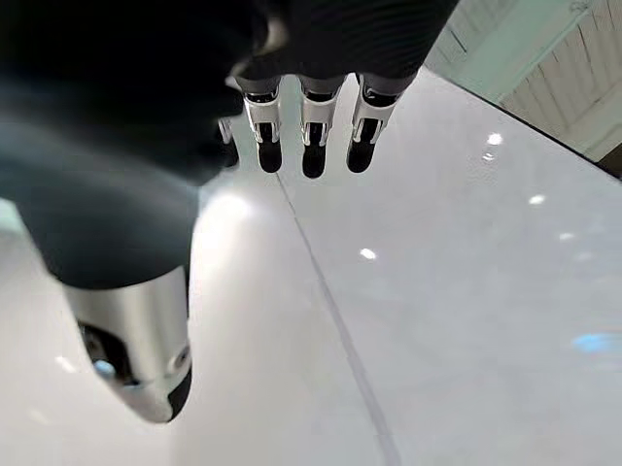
[request] The spot at (520, 182) to the spot at (311, 122), how far? (in inches) Format: JSON
[reply] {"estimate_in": 21.3}
[request] I'm trying to figure out if the spot at (210, 139) or the spot at (311, 122) is closer to the camera. Which? Format: JSON
[reply] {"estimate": "spot at (210, 139)"}
[request] Who's closer to the camera, the spot at (520, 182) or the spot at (405, 68)? Format: JSON
[reply] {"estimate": "spot at (405, 68)"}
[request] The spot at (156, 342) to the spot at (155, 416), how far? (in inches) Format: JSON
[reply] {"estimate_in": 1.3}
[request] ok so the spot at (155, 416) and the spot at (139, 242), which one is further away from the camera in this shot
Format: JSON
[reply] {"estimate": "spot at (155, 416)"}
[request] i need the depth for the spot at (156, 342)
(in inches) Format: JSON
[reply] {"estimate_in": 2.6}
[request] Could you work out the distance between the spot at (210, 139) and the spot at (139, 242)? (in inches) Format: JSON
[reply] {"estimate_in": 1.0}
